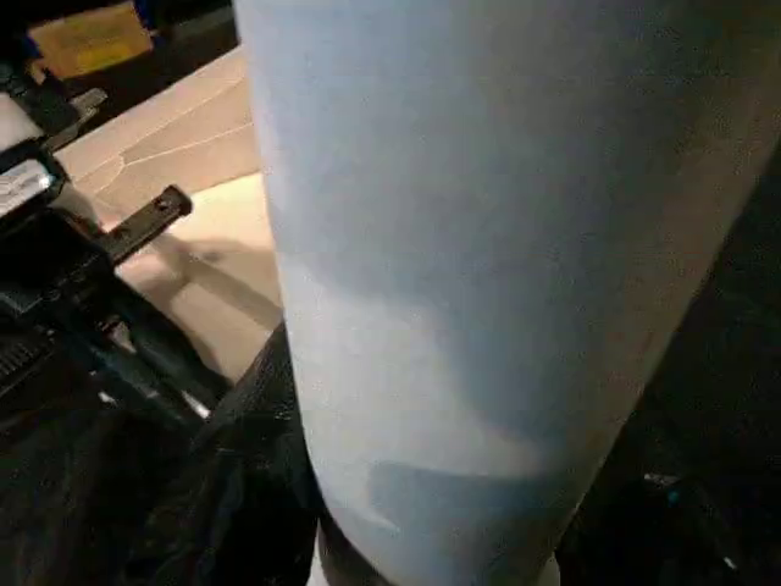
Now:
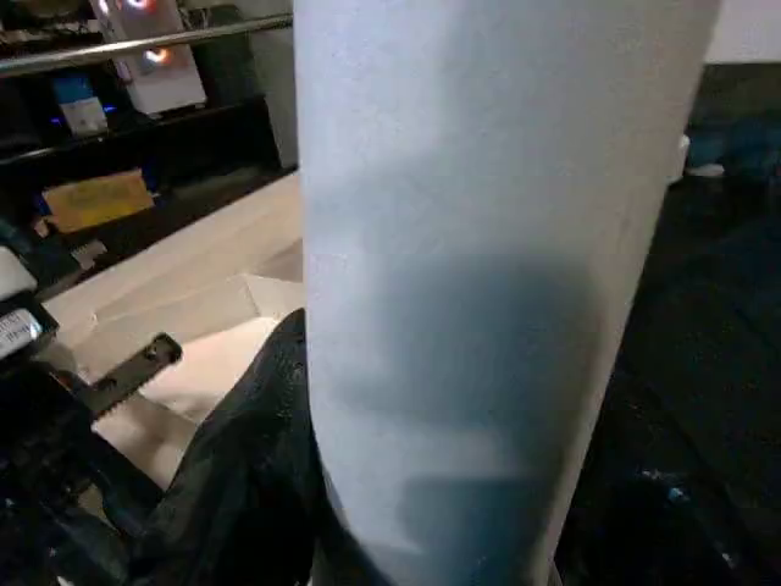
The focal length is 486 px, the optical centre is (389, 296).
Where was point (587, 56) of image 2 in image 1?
out of view
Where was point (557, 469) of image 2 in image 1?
on the gripper
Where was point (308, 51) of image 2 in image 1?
out of view
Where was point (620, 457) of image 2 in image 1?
on the gripper
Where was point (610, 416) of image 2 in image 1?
on the gripper
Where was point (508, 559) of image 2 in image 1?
on the gripper
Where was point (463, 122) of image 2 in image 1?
out of view
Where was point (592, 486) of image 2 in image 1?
on the gripper
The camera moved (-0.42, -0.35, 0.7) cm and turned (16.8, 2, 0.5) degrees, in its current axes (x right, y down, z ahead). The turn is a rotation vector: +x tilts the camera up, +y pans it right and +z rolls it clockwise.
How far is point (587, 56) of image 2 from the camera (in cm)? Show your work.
Match in image 1: out of view, so can't triangulate
Depth: about 4.0 cm
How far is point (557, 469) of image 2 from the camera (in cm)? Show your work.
Match in image 1: it moves with the camera, so can't triangulate
Depth: about 6.3 cm
